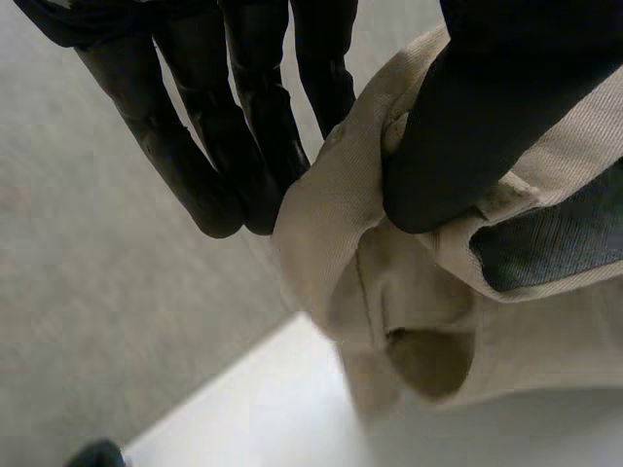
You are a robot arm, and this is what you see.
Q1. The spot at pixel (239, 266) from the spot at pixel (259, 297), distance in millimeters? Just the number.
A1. 65

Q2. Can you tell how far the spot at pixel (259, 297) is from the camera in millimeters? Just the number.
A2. 663

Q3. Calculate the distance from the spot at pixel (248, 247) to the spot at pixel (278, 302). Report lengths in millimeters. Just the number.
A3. 114

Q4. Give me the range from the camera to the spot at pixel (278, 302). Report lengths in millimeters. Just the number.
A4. 682

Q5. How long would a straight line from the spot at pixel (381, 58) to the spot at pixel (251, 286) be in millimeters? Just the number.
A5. 473

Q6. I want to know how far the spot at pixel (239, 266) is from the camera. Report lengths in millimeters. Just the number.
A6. 647

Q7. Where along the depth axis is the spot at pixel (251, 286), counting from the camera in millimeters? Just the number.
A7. 656

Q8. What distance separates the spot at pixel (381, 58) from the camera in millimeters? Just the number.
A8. 696

